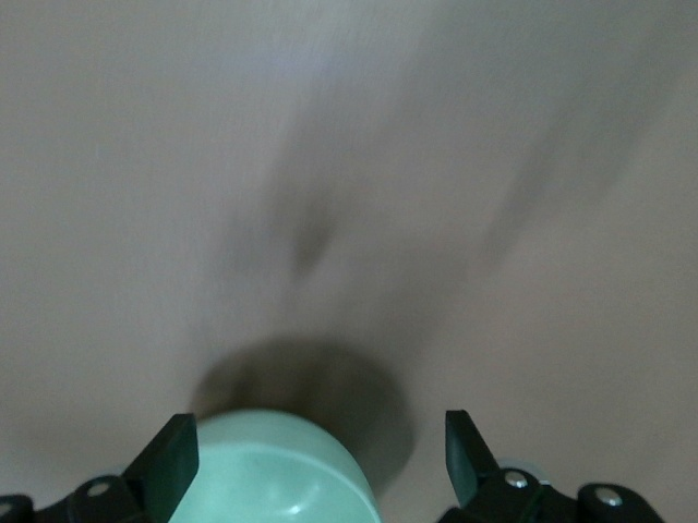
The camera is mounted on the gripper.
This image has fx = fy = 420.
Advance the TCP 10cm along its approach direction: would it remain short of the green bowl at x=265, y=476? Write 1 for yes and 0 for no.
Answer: 0
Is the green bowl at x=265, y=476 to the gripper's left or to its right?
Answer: Left.
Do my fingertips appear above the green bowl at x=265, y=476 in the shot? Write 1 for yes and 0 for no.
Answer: 1.
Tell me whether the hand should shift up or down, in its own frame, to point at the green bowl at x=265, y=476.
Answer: Down.
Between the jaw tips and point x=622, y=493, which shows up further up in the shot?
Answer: The jaw tips.
